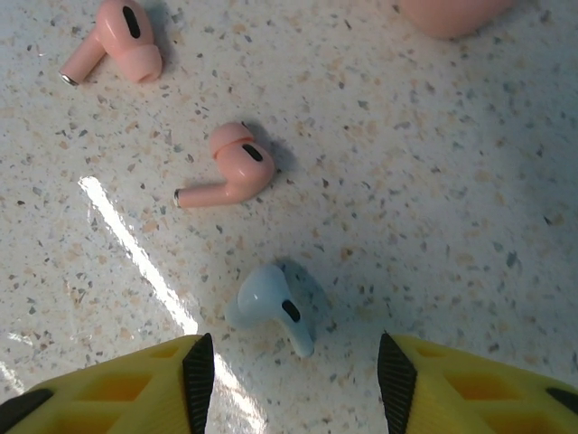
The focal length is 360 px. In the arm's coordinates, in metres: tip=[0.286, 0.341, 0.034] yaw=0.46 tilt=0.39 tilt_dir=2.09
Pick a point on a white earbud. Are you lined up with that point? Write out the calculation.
White earbud: at (264, 298)
Going straight down, the gripper lands at: (296, 331)
Offset right in the picture ≈ -0.009 m
Offset up in the picture ≈ 0.011 m
Picture right, in the arm's axes = (cos(yaw), sin(yaw)) = (cos(0.46), sin(0.46)) = (0.896, 0.444)
Picture up, in the arm's axes = (-sin(yaw), cos(yaw)) = (-0.444, 0.896)
Move = offset right × picture right + offset up × picture up = -0.009 × (0.896, 0.444) + 0.011 × (-0.444, 0.896) = (-0.013, 0.006) m
Goal = tip + move = (0.286, 0.341) + (-0.013, 0.006) = (0.273, 0.347) m
Length of the move = √((-0.013)² + 0.006²) = 0.014 m
Lined up (within 0.02 m)? 0.014 < 0.02, so yes
